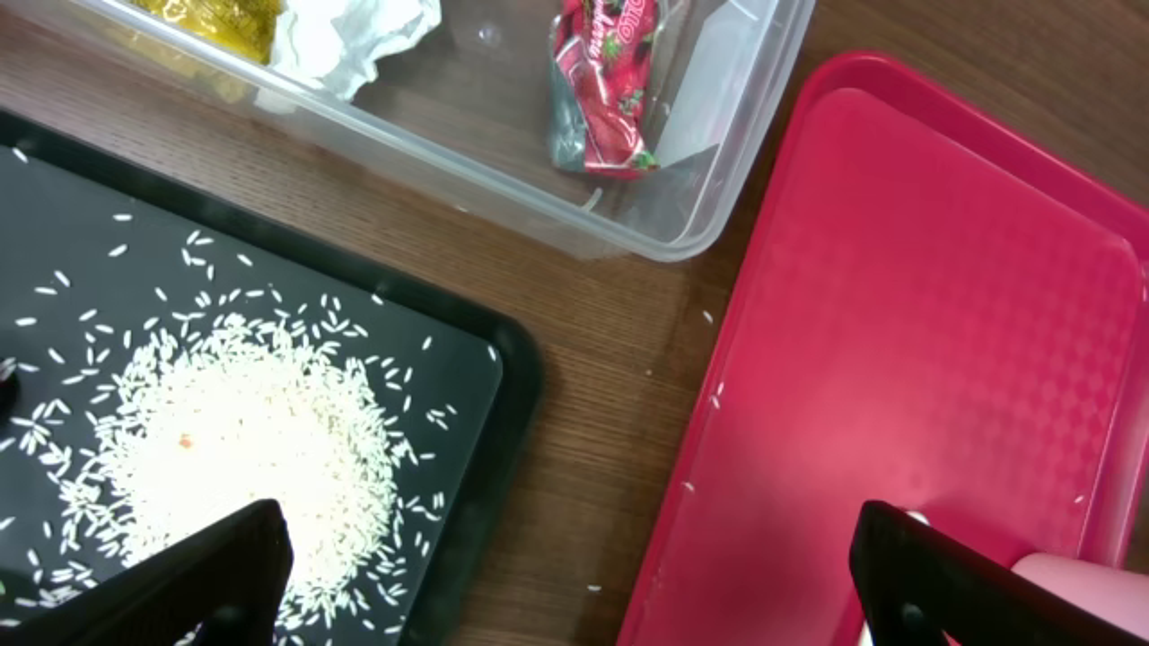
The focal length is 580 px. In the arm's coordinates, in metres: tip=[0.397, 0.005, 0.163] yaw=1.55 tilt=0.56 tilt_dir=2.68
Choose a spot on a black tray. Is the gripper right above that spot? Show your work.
Black tray: pixel (485, 366)
Spot straight below the gripper: (474, 415)
Offset right in the picture ~ 0.005 m
Offset up in the picture ~ 0.022 m
Picture right, in the arm's axes = (cos(yaw), sin(yaw)) = (cos(1.55), sin(1.55)) = (0.021, 1.000)
Picture up, in the arm's axes = (-sin(yaw), cos(yaw)) = (-1.000, 0.021)
Move = offset right * picture right + offset up * picture up = 0.005 * (0.021, 1.000) + 0.022 * (-1.000, 0.021) = (-0.022, 0.005) m
Target = tip + move = (0.397, 0.005) + (-0.022, 0.005) = (0.375, 0.010) m
Distance to move = sqrt((-0.022)**2 + 0.005**2) = 0.023 m
Lined up (within 0.02 m)? 0.023 >= 0.02, so no
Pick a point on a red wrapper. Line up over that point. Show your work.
Red wrapper: pixel (607, 27)
Spot straight below the gripper: (474, 415)
Offset right in the picture ~ 0.051 m
Offset up in the picture ~ 0.169 m
Picture right, in the arm's axes = (cos(yaw), sin(yaw)) = (cos(1.55), sin(1.55)) = (0.021, 1.000)
Picture up, in the arm's axes = (-sin(yaw), cos(yaw)) = (-1.000, 0.021)
Move = offset right * picture right + offset up * picture up = 0.051 * (0.021, 1.000) + 0.169 * (-1.000, 0.021) = (-0.168, 0.055) m
Target = tip + move = (0.397, 0.005) + (-0.168, 0.055) = (0.229, 0.060) m
Distance to move = sqrt((-0.168)**2 + 0.055**2) = 0.177 m
Lined up to begin with (within 0.02 m)? 0.177 >= 0.02, so no
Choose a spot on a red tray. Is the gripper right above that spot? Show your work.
Red tray: pixel (927, 384)
Spot straight below the gripper: (474, 415)
Offset right in the picture ~ 0.253 m
Offset up in the picture ~ 0.011 m
Picture right, in the arm's axes = (cos(yaw), sin(yaw)) = (cos(1.55), sin(1.55)) = (0.021, 1.000)
Picture up, in the arm's axes = (-sin(yaw), cos(yaw)) = (-1.000, 0.021)
Move = offset right * picture right + offset up * picture up = 0.253 * (0.021, 1.000) + 0.011 * (-1.000, 0.021) = (-0.006, 0.253) m
Target = tip + move = (0.397, 0.005) + (-0.006, 0.253) = (0.391, 0.258) m
Distance to move = sqrt((-0.006)**2 + 0.253**2) = 0.253 m
Lined up (within 0.02 m)? 0.253 >= 0.02, so no
